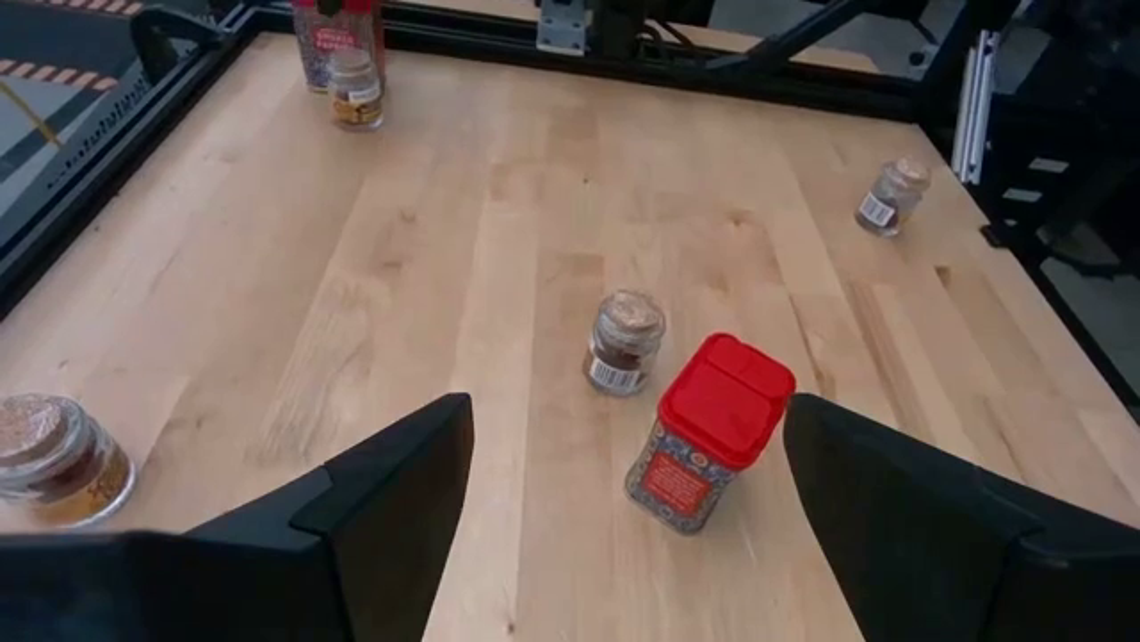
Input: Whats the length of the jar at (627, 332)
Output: Approx. 6.3 centimetres.
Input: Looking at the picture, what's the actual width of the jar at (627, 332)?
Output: Approx. 3.8 centimetres.
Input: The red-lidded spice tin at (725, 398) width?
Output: Approx. 4.6 centimetres.
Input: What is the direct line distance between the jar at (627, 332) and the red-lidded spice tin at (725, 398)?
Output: Approx. 7.3 centimetres.
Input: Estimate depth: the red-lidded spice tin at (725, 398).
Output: Approx. 25.6 centimetres.
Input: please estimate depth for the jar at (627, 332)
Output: Approx. 31.2 centimetres.
